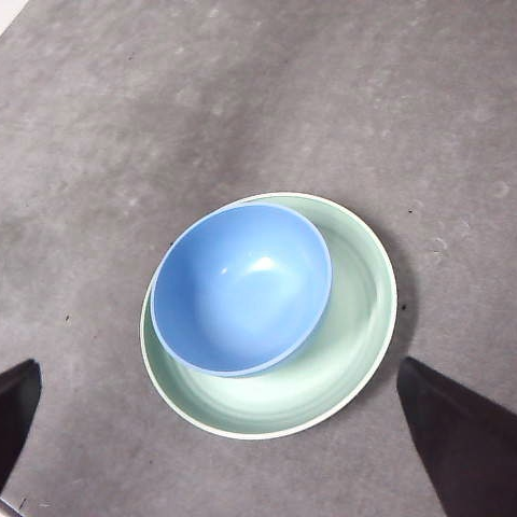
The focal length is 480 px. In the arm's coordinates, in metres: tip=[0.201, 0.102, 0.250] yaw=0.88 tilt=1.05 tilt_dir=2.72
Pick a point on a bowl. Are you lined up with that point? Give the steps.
Bowl: pixel (241, 287)
Spot straight below the gripper: (373, 510)
Offset right in the picture: about -0.076 m
Offset up in the picture: about 0.168 m
Picture right, in the arm's axes = (cos(yaw), sin(yaw)) = (cos(0.88), sin(0.88)) = (0.637, 0.771)
Picture up, in the arm's axes = (-sin(yaw), cos(yaw)) = (-0.771, 0.637)
Move = offset right * picture right + offset up * picture up = -0.076 * (0.637, 0.771) + 0.168 * (-0.771, 0.637) = (-0.178, 0.048) m
Target = tip + move = (0.201, 0.102) + (-0.178, 0.048) = (0.023, 0.150) m
Length of the move = sqrt((-0.178)^2 + 0.048^2) = 0.184 m
Lined up (within 0.02 m)? 0.184 >= 0.02, so no
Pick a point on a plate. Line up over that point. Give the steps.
Plate: pixel (361, 312)
Spot straight below the gripper: (373, 510)
Offset right in the picture: about 0.014 m, after correcting for the viewing angle (in raw pixels, the point is left of the landing spot)
Offset up in the picture: about 0.129 m
Picture right, in the arm's axes = (cos(yaw), sin(yaw)) = (cos(0.88), sin(0.88)) = (0.637, 0.771)
Picture up, in the arm's axes = (-sin(yaw), cos(yaw)) = (-0.771, 0.637)
Move = offset right * picture right + offset up * picture up = 0.014 * (0.637, 0.771) + 0.129 * (-0.771, 0.637) = (-0.091, 0.093) m
Target = tip + move = (0.201, 0.102) + (-0.091, 0.093) = (0.110, 0.195) m
Length of the move = sqrt((-0.091)^2 + 0.093^2) = 0.130 m
Lined up before moving (within 0.02 m)? 0.130 >= 0.02, so no
